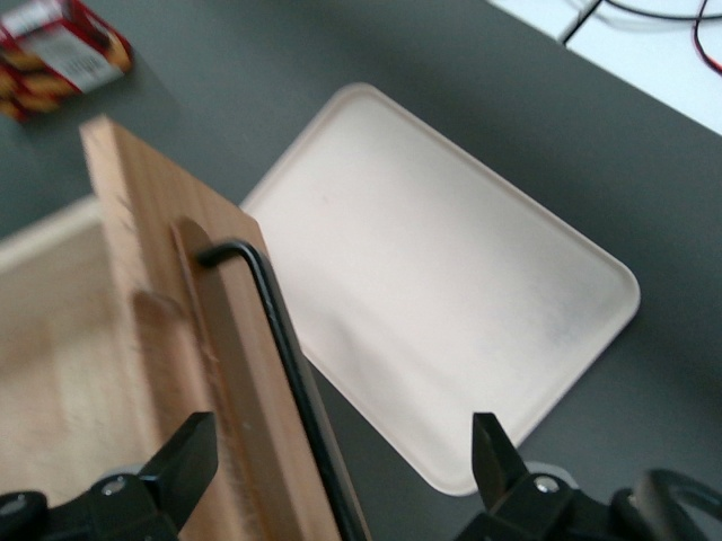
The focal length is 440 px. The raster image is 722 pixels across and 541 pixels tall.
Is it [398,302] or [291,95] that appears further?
[291,95]

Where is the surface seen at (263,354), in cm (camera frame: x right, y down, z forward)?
(-5.1, 4.2, 21.7)

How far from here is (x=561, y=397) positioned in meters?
0.392

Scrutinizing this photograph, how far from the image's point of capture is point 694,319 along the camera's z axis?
0.375 meters

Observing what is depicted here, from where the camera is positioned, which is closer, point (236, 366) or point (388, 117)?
point (236, 366)

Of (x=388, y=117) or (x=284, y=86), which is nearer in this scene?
(x=388, y=117)

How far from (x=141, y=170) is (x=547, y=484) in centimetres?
20.1

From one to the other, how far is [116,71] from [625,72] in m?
0.637

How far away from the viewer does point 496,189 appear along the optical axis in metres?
0.440

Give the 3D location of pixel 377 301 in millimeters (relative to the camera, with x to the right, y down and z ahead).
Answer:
(12, 32, 453)

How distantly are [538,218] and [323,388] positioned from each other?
0.277 metres

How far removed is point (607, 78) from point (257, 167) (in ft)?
1.272

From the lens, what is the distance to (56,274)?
0.266 m

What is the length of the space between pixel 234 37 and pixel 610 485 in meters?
0.651

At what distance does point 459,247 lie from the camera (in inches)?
17.32

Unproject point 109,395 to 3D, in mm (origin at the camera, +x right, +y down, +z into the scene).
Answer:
(-164, 79, 275)

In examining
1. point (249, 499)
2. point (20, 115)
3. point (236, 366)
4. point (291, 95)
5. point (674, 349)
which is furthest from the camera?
point (20, 115)

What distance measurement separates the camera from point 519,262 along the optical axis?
1.384 feet

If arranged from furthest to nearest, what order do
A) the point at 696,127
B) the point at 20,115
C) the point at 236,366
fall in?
1. the point at 20,115
2. the point at 696,127
3. the point at 236,366

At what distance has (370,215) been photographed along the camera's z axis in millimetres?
471

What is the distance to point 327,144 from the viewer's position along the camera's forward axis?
0.500 metres

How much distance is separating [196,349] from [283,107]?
416mm

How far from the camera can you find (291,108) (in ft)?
1.710
